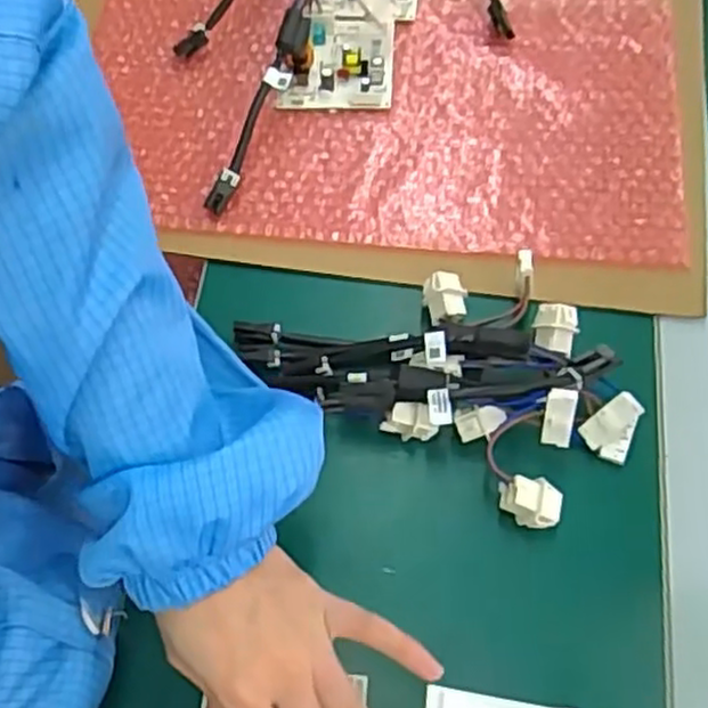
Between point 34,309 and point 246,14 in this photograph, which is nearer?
point 34,309

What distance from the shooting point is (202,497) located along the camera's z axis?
0.314 m

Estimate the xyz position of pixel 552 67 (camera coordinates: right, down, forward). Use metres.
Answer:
(0.149, -0.215, 0.631)

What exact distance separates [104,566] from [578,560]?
27.5 cm

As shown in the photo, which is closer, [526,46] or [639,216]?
[639,216]

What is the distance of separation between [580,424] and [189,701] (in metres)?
0.271

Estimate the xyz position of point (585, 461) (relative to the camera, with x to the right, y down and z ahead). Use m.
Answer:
(0.136, 0.063, 0.485)

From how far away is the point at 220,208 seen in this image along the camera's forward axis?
0.562m

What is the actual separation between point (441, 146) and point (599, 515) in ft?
0.921

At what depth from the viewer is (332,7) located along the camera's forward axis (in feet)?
2.160

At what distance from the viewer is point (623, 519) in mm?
480

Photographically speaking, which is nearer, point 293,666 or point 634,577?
point 293,666

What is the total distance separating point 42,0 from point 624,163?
1.380 ft

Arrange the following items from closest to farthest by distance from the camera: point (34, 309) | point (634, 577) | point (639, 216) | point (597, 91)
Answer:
1. point (34, 309)
2. point (634, 577)
3. point (639, 216)
4. point (597, 91)

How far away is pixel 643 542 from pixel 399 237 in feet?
0.807

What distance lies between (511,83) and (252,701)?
479 mm

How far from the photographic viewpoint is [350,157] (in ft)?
1.935

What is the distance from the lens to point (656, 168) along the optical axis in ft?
1.901

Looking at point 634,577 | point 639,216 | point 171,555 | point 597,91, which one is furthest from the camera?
point 597,91

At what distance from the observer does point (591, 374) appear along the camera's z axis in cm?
47.5

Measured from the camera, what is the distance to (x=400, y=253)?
553mm

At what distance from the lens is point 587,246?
54.7 centimetres

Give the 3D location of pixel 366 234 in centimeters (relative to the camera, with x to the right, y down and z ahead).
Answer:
(0.8, -8.1, 55.9)
